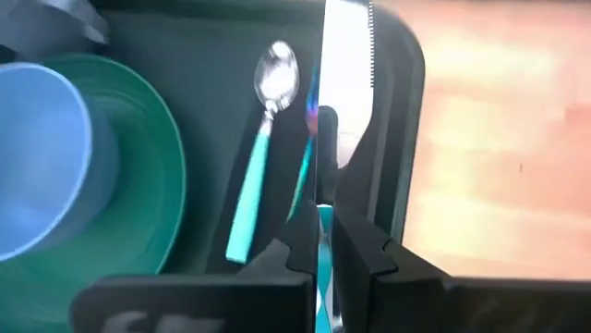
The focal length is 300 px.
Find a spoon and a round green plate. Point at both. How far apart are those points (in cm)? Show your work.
Spoon: pixel (275, 72), depth ≈ 29.6 cm
Round green plate: pixel (124, 244), depth ≈ 27.9 cm
Gap across the image ≈ 22.0 cm
Depth gap = 29.6 - 27.9 = 1.7 cm
Distance = √(gap across the image² + depth gap²) = √(22.0² + 1.7²) = 22.1 cm
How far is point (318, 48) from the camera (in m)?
0.296
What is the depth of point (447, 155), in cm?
26.0
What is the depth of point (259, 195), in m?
0.267
